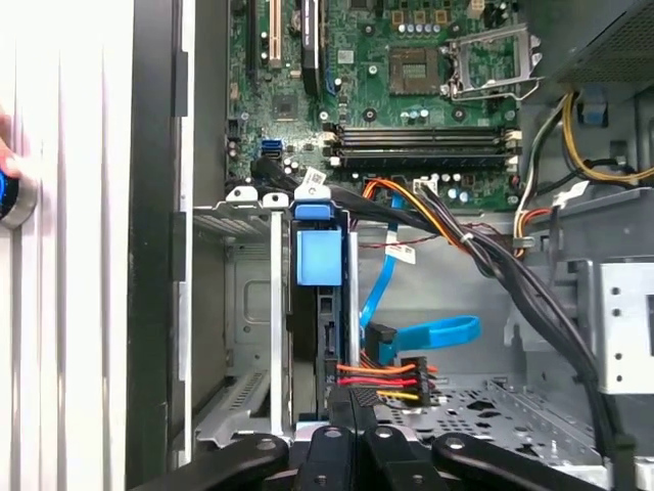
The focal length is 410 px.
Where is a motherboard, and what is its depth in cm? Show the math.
Pixel: (339, 92)
Opposite edges: (229, 105), (517, 105)
Span in the image = 517 - 229 = 288 px
Real span: about 24.3 cm
Depth = focal length * real span / span in the image = 410 * 24.3 / 288 = 34.6 cm
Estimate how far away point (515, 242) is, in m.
0.32
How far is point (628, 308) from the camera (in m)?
0.19
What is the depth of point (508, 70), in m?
0.34
